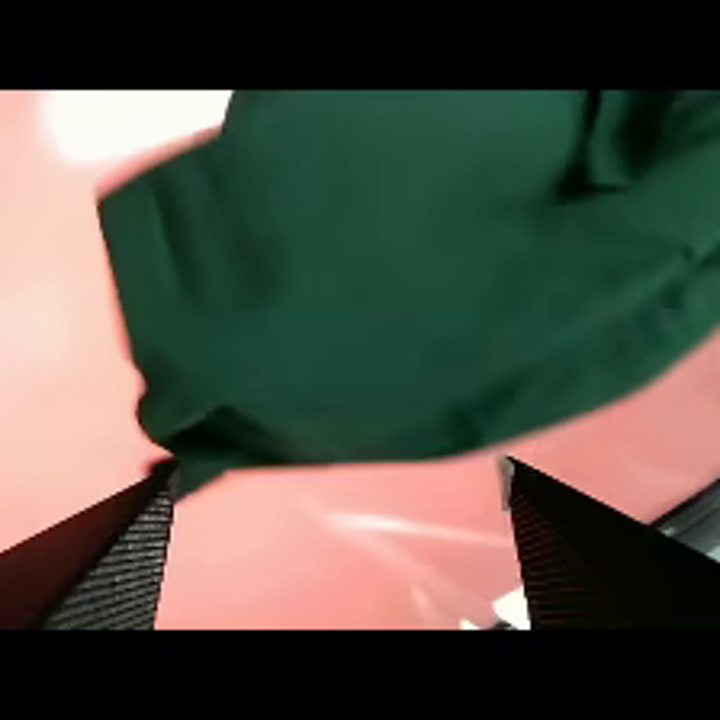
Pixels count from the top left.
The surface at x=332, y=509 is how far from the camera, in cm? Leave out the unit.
42.5
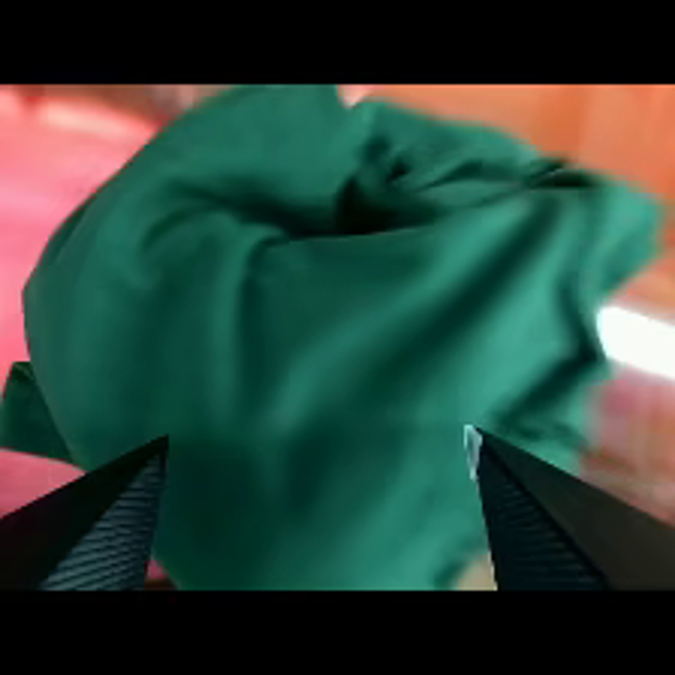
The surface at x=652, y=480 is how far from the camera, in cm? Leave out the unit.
42.0
